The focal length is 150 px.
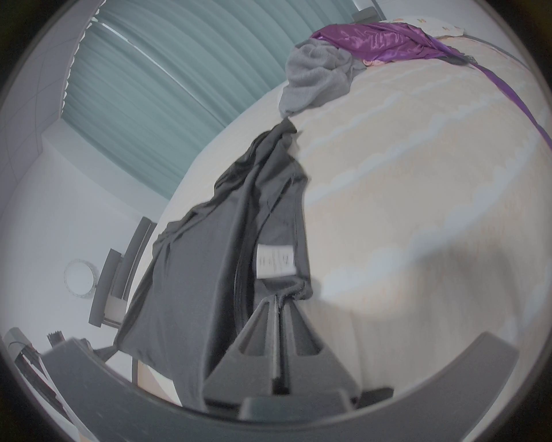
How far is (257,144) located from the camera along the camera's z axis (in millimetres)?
208

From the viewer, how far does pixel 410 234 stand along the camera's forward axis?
70mm

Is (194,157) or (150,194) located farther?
(150,194)

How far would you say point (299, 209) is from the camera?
13.0 cm

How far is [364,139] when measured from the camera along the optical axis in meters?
0.13

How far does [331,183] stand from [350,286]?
88 mm

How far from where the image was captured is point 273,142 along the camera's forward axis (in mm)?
197

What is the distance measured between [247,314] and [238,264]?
43 millimetres

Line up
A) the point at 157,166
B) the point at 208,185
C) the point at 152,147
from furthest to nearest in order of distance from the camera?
the point at 157,166 > the point at 152,147 > the point at 208,185

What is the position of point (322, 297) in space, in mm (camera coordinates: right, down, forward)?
(30, 48, 87)

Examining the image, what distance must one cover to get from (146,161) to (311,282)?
2474 millimetres

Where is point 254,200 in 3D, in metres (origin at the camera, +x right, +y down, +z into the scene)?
(-0.025, -0.025, 0.176)

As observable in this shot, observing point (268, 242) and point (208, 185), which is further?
point (208, 185)

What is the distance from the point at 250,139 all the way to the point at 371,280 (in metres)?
0.40

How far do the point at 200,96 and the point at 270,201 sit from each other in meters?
1.65

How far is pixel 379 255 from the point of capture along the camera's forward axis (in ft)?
0.25

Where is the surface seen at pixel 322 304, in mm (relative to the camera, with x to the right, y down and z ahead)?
(30, 52, 84)

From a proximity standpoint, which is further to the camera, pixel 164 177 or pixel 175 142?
pixel 164 177

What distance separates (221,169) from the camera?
1.219 feet

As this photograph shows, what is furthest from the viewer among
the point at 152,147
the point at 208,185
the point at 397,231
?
the point at 152,147

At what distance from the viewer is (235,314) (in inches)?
4.22

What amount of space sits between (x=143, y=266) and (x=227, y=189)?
25.79 inches

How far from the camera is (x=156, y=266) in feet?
1.02
